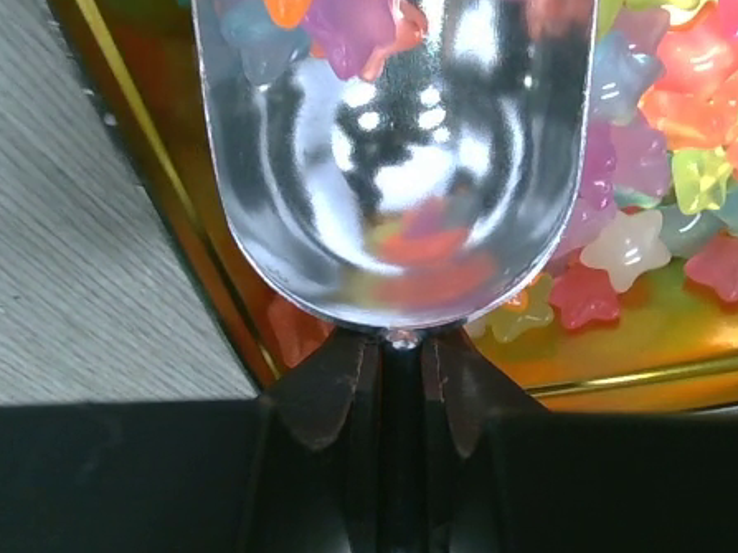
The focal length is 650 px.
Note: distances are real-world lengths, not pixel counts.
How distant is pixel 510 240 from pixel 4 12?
0.101 meters

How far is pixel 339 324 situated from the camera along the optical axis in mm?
107

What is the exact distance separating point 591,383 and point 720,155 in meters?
0.061

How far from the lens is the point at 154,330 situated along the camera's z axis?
0.559 feet

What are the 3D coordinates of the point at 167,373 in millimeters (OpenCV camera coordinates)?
(-54, 26, 179)

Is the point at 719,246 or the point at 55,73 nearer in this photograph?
the point at 55,73

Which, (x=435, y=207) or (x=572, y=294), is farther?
(x=572, y=294)

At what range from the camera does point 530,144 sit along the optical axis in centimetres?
9.8

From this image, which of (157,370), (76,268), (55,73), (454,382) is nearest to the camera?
(454,382)

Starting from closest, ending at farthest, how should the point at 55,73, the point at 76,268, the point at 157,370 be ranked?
the point at 55,73 < the point at 76,268 < the point at 157,370

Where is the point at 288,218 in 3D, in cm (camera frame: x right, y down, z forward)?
(-1.3, -0.9, 10.6)

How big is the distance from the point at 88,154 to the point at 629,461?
0.442 ft

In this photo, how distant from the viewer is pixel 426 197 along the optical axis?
10.1cm

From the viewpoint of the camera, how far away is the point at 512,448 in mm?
34

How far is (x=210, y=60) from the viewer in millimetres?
98

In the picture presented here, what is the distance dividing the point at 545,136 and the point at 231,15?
51mm

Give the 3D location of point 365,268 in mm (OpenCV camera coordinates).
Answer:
(0, -1, 104)

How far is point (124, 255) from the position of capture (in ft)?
0.511

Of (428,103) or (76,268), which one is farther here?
(76,268)

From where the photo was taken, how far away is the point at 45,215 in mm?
144

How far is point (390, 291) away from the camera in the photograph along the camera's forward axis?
0.104m

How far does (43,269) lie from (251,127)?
7.6 cm
